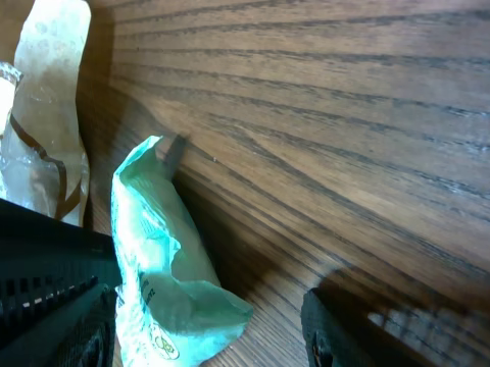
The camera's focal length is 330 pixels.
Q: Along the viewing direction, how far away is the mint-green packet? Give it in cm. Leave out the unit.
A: 10.2
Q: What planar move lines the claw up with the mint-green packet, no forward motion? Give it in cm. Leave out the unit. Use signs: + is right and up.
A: -1.0, -0.9
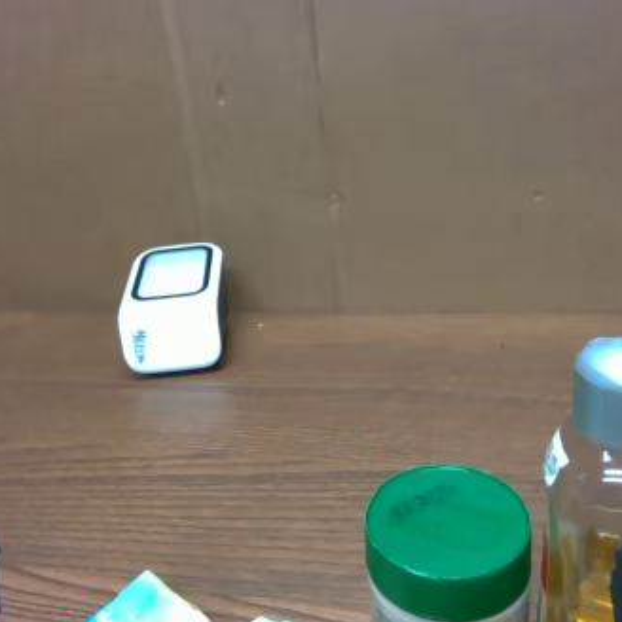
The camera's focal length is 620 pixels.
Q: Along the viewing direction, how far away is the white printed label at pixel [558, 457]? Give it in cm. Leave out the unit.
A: 20.4
